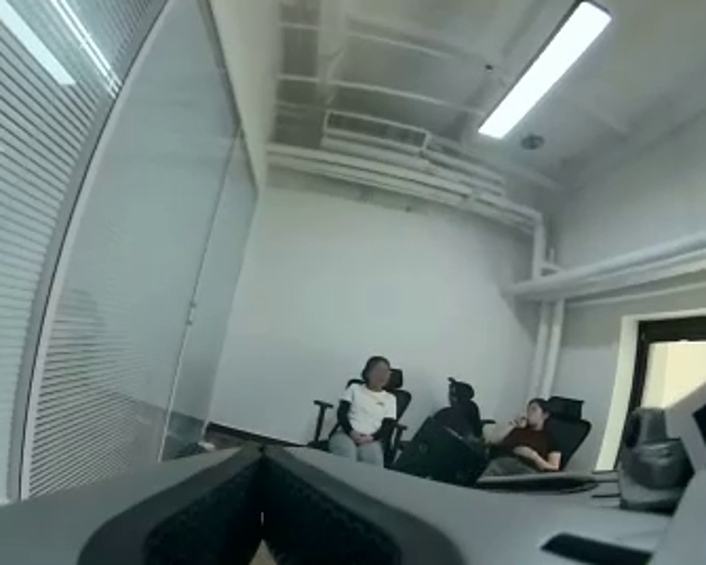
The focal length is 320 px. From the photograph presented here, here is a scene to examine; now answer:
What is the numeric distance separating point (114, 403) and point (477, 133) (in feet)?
10.85

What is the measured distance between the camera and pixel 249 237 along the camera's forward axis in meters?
2.76

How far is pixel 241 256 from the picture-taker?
8.437 feet

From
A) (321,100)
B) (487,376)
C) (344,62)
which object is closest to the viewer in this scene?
(344,62)

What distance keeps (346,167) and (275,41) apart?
3.938ft

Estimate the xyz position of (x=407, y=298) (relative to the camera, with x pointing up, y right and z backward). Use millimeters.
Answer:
(-147, 516, -3062)

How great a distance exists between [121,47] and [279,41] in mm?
2085

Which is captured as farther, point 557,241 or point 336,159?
point 557,241

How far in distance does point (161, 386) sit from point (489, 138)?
326.5cm

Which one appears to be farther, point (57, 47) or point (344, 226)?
point (344, 226)

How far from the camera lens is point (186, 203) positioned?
1.24 meters

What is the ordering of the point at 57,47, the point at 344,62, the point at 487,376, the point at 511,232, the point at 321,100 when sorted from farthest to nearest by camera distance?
the point at 511,232 > the point at 487,376 > the point at 321,100 > the point at 344,62 > the point at 57,47

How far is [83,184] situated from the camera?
56.1 centimetres

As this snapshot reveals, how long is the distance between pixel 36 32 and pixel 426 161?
2800mm

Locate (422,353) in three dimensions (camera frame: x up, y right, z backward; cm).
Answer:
(-65.2, 66.0, -301.4)

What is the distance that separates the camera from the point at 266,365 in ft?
8.59

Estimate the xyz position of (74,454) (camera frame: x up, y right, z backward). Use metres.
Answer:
(-0.548, -0.817, -0.657)

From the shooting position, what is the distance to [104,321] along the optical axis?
770mm

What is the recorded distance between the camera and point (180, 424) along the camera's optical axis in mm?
1674

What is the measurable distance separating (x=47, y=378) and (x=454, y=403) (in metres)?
2.81

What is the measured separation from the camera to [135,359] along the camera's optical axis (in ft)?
3.31

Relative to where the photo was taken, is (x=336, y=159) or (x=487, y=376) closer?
(x=336, y=159)

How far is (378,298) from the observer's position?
298.5 centimetres
